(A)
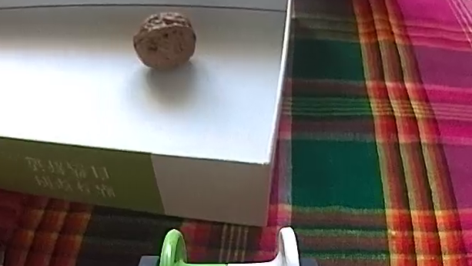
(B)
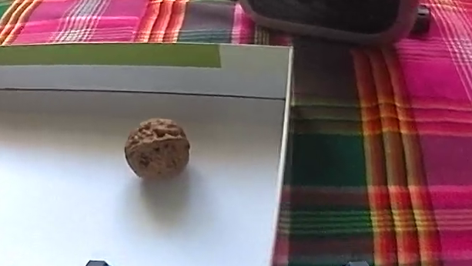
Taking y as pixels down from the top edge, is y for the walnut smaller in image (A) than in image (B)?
yes

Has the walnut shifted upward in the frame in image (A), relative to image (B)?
yes

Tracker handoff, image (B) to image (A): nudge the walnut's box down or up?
up

